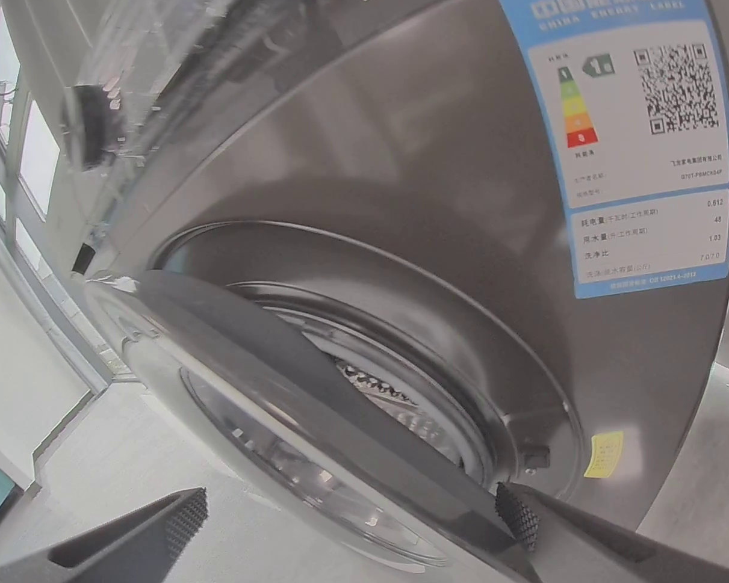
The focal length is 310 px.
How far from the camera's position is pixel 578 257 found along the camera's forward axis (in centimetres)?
10.5

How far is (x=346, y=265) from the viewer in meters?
0.15

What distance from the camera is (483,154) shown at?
0.330ft

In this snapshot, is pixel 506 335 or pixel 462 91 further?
pixel 506 335

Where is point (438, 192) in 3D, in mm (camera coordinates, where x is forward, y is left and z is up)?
(115, -28, 37)

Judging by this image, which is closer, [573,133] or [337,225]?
[573,133]

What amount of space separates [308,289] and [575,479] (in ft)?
0.74

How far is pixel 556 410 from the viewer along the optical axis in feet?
0.49

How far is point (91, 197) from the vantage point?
0.19 metres

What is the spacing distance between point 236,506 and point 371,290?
3.332 feet

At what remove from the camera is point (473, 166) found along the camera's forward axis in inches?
4.10

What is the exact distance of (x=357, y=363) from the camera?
19.4 centimetres

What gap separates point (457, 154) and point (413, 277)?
0.06 meters

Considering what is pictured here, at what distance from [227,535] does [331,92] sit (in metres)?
1.07

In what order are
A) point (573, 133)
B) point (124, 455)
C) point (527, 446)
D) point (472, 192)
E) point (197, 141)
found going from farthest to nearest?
point (124, 455) > point (527, 446) > point (197, 141) > point (472, 192) > point (573, 133)

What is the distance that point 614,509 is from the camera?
0.17 meters

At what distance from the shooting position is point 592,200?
93 millimetres

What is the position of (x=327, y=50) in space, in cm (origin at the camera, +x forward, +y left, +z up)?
(9.6, 1.2, 8.6)

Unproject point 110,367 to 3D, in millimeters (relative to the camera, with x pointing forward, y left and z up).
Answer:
(2787, 2839, -776)

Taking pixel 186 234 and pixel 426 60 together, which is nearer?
pixel 426 60

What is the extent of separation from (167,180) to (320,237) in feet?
0.33

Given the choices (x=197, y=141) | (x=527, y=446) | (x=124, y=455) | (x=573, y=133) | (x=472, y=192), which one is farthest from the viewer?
(x=124, y=455)

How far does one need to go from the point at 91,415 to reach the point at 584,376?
3797 mm
